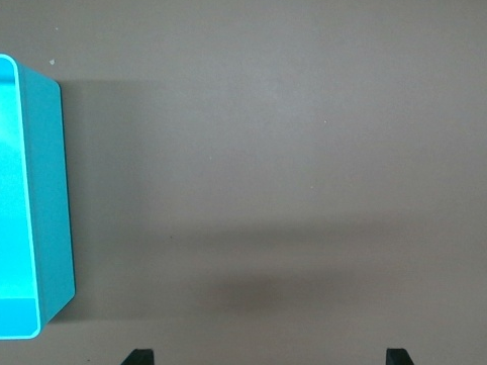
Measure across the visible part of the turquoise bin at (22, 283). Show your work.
Actual size ≈ 31.7 cm
Edge pixels: (22, 66), (22, 338)
Size in pixels = 338 − 66 = 272 px
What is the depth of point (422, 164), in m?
0.557
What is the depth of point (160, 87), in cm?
52.0
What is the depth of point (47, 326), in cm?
56.7
